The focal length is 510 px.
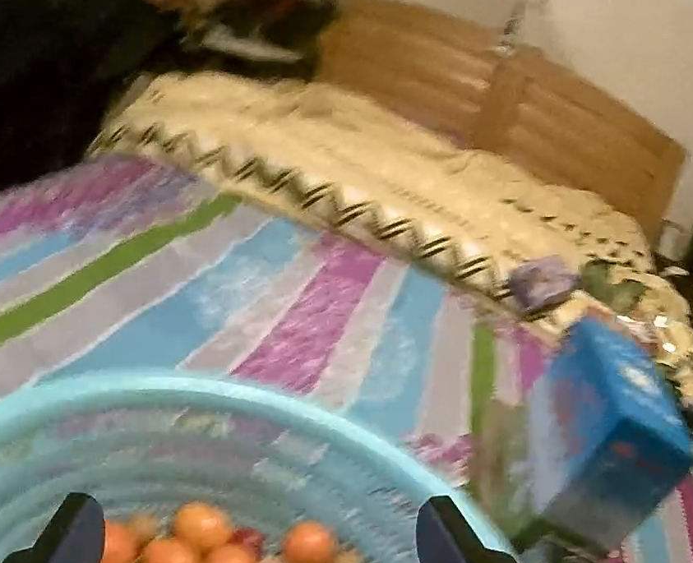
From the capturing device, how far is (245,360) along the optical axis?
1.620 ft

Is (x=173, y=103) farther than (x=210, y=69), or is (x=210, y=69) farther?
(x=210, y=69)

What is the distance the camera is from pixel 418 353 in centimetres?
63.4

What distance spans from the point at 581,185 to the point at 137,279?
1.668 m

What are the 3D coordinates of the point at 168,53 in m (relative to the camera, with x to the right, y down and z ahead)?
(-0.479, -0.685, 1.303)

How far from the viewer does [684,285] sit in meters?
1.477

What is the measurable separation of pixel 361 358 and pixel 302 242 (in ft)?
0.936

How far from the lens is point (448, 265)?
0.862 metres

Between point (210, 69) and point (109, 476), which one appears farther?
point (210, 69)

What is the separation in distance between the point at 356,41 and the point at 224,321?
61.94 inches

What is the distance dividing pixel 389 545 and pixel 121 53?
1296mm

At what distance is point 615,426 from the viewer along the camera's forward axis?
0.286m

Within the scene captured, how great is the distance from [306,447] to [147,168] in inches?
27.92

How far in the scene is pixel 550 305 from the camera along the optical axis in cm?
85.9

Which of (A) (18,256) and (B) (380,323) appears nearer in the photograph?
(A) (18,256)

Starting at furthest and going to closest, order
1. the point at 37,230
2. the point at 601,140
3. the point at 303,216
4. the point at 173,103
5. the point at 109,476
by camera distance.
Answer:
the point at 601,140 > the point at 173,103 > the point at 303,216 > the point at 37,230 > the point at 109,476

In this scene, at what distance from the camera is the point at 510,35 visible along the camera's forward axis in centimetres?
165.6

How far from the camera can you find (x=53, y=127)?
104.6 cm

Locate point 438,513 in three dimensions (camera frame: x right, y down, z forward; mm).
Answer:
(23, 52, 106)

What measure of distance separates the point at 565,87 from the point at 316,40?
36.34 inches

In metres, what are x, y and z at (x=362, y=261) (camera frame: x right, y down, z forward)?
(0.025, -0.032, 0.817)

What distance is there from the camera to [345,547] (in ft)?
1.004

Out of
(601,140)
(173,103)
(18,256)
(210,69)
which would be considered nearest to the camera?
(18,256)
